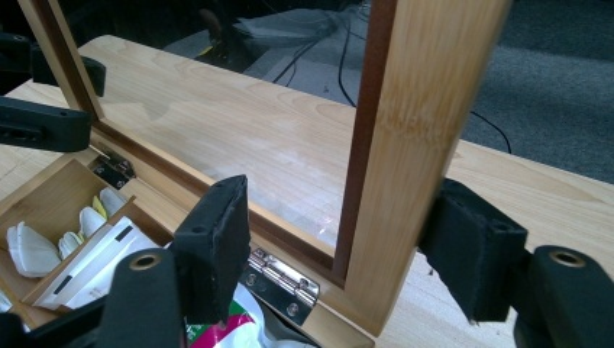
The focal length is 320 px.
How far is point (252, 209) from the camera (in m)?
0.143
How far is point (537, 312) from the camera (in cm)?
6.2
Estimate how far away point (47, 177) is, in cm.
20.3
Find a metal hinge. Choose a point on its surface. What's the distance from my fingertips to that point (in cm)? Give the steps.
Where the fingertips would meet: at (331, 192), depth: about 11.2 cm
Metal hinge: at (271, 279), depth: about 14.1 cm
Ahead = object depth - fingertip depth = 14.1 - 11.2 = 2.9 cm
Right of the fingertips: about -2.4 cm
Down from the fingertips: about 4.1 cm
Total distance = sqrt(ahead^2 + right^2 + down^2) = sqrt(2.9^2 + (-2.4)^2 + 4.1^2) = 5.6 cm
